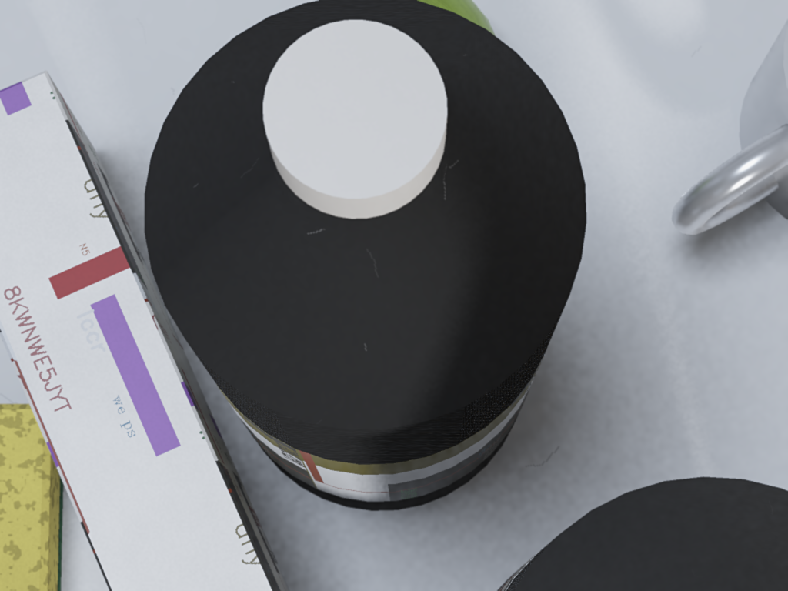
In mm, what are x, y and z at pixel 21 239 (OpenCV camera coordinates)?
(-98, -15, 574)

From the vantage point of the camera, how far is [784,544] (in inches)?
15.60

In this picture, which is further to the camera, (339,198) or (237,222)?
(237,222)

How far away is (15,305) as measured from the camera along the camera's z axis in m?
0.571

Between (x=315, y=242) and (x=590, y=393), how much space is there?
0.290 meters

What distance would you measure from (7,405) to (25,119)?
3.81 inches

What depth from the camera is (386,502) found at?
620 mm

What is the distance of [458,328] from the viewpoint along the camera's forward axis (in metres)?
0.406

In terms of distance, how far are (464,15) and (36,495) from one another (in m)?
0.186

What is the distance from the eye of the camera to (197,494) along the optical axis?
0.562 m

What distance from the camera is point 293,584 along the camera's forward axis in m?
0.650

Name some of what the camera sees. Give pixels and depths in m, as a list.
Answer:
- bottle (368, 241): 0.378 m

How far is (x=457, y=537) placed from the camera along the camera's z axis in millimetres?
652

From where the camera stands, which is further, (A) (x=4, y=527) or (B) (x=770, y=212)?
(B) (x=770, y=212)

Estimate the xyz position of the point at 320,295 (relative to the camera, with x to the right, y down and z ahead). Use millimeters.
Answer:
(-13, 0, 392)

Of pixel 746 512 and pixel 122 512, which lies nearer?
pixel 746 512

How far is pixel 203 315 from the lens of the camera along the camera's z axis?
418 millimetres

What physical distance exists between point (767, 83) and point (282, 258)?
268 millimetres
